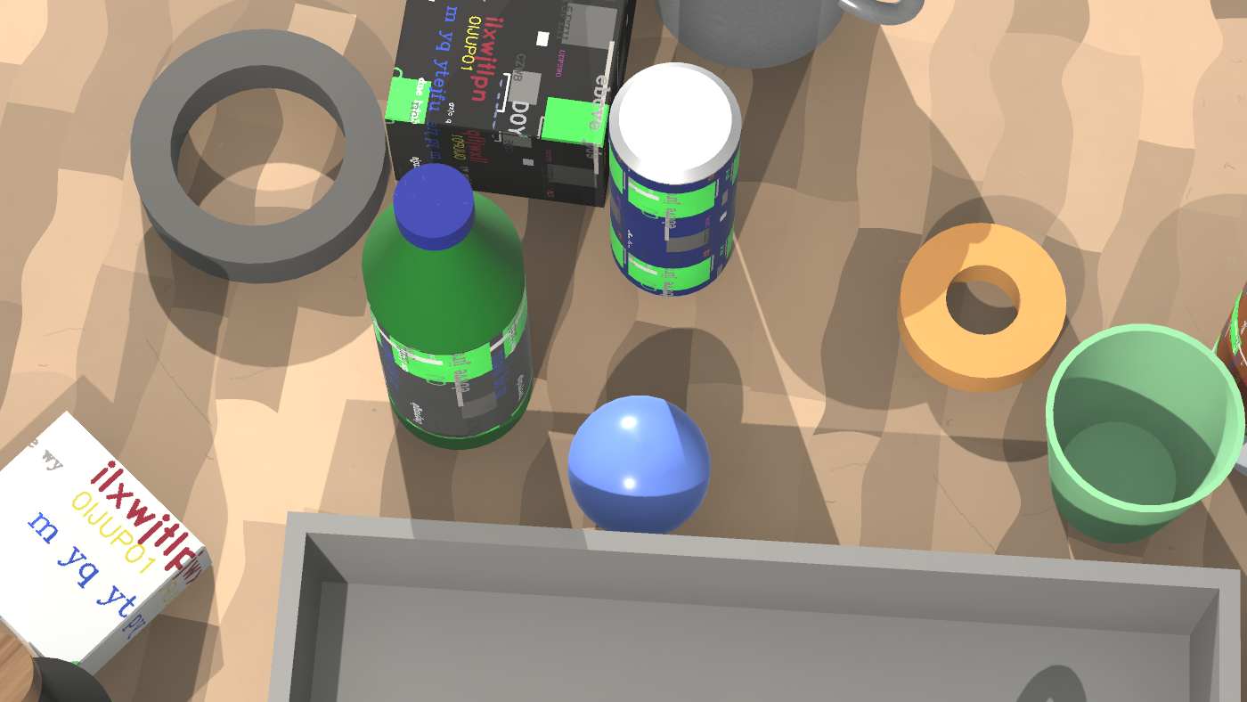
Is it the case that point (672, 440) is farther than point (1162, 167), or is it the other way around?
point (1162, 167)

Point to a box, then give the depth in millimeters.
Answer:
(85,549), 1335 millimeters

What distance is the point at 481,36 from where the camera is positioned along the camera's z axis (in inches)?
53.88

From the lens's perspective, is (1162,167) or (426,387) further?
(1162,167)

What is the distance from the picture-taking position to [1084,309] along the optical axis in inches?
55.07

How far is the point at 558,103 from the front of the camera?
1.36m

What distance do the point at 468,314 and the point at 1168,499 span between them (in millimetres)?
325

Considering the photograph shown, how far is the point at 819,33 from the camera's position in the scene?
142.9cm

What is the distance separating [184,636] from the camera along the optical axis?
135.0 centimetres

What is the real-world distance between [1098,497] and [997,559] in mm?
47

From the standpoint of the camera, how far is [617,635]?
1.35 m

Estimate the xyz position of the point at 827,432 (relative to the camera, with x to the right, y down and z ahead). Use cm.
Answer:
(8.7, 3.5, 138.0)

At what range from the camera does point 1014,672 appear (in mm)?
1341

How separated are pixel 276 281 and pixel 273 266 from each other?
0.02 metres

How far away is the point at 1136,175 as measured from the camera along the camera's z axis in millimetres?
1420

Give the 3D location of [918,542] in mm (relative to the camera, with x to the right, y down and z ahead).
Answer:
(125, 81, 1363)

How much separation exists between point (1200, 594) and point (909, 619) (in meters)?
0.13
